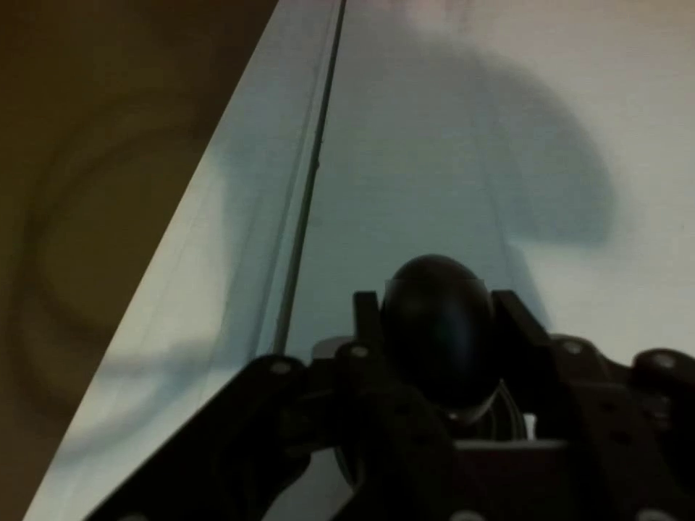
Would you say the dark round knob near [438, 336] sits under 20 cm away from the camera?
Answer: Yes.
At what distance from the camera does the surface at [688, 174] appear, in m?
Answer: 0.304
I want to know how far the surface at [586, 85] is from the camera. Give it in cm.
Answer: 38.5
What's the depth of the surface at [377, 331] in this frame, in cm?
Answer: 13.9
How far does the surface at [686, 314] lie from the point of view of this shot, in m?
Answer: 0.229
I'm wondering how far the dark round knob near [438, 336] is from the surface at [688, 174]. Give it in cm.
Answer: 24.6
